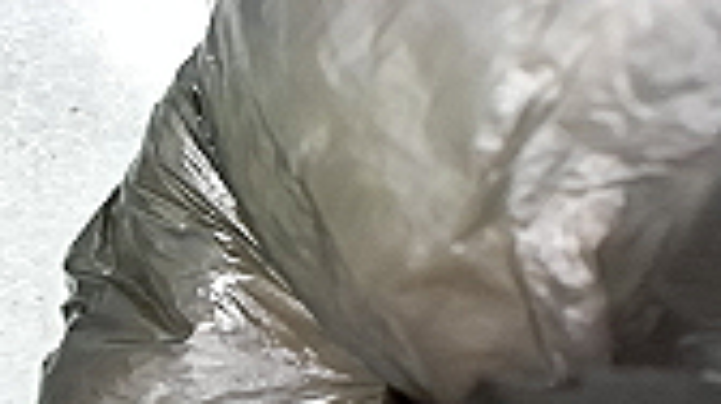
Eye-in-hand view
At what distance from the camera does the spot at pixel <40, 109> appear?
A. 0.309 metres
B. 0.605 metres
B. 0.605 metres
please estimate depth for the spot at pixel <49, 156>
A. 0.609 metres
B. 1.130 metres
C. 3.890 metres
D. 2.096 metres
A. 0.609 metres
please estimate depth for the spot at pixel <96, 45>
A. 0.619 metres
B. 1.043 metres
A. 0.619 metres
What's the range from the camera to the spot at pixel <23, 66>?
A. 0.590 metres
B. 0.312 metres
A. 0.590 metres
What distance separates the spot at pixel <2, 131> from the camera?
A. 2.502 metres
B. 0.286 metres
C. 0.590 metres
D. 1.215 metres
C. 0.590 metres
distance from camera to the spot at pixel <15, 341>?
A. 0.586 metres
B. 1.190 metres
A. 0.586 metres
